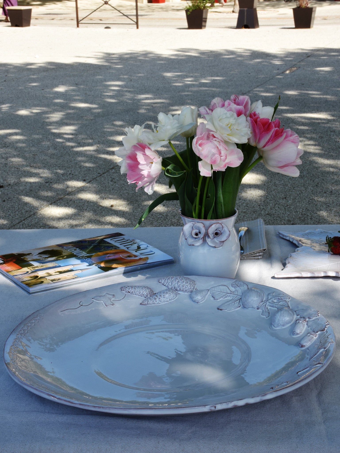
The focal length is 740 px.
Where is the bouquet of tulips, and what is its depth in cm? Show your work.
Location: (209, 154)
Edge pixels: (121, 172), (296, 135)
Size in pixels = √((296 - 121)² + (172 - 135)²) = 179 px
Physical size ≈ 28.4 cm
Depth = focal length × physical size / size in pixels = 740 × 28.4 / 179 = 117.4 cm
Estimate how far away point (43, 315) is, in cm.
112.0
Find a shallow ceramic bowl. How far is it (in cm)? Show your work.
Location: (169, 346)
Edge pixels: (4, 353), (333, 340)
Size in pixels = √((333 - 4)² + (353 - 340)²) = 329 px
Physical size ≈ 47.5 cm
Depth = focal length × physical size / size in pixels = 740 × 47.5 / 329 = 106.8 cm
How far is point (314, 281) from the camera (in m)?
1.274
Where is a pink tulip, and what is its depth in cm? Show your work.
Location: (275, 145)
Edge pixels: (250, 114), (298, 174)
Size in pixels = √((298 - 250)² + (174 - 114)²) = 77 px
Physical size ≈ 12.2 cm
Depth = focal length × physical size / size in pixels = 740 × 12.2 / 77 = 117.2 cm
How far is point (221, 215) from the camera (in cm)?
122.0
